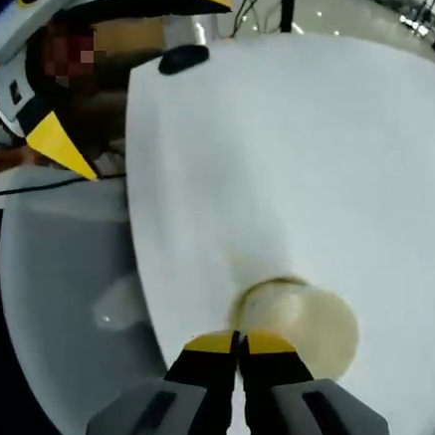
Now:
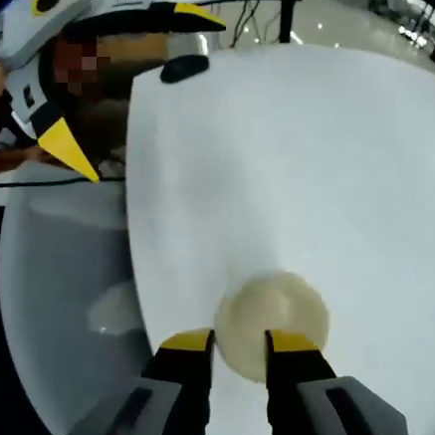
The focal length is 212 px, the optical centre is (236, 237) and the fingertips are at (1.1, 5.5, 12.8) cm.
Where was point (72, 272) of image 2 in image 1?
[74, 269]
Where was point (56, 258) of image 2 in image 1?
[58, 256]
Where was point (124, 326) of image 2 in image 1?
[130, 320]
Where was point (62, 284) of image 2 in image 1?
[65, 282]
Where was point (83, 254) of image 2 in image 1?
[85, 250]
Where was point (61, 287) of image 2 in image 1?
[64, 285]
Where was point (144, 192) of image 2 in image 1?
[147, 186]
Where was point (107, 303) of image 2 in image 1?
[112, 297]
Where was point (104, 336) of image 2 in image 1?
[110, 332]
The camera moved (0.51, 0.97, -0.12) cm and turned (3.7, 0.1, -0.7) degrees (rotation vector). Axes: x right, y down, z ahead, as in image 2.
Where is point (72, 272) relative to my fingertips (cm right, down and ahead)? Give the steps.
Same point in image 1: (74, 269)
Lens distortion: too large to triangulate
Depth by eye ≈ 20.9 cm
Right of the camera ≈ -21.1 cm
Down from the camera ≈ 4.5 cm
Offset = (right, down, depth) − fingertips = (-21.1, 4.5, 20.9) − (1.1, 5.5, 12.8) = (-22.2, -1.0, 8.1) cm
Between the fingers? no
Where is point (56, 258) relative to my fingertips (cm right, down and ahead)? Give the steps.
Same point in image 1: (58, 256)
Lens distortion: too large to triangulate
Depth by eye ≈ 19.1 cm
Right of the camera ≈ -22.4 cm
Down from the camera ≈ 2.6 cm
Offset = (right, down, depth) − fingertips = (-22.4, 2.6, 19.1) − (1.1, 5.5, 12.8) = (-23.5, -2.9, 6.3) cm
Between the fingers? no
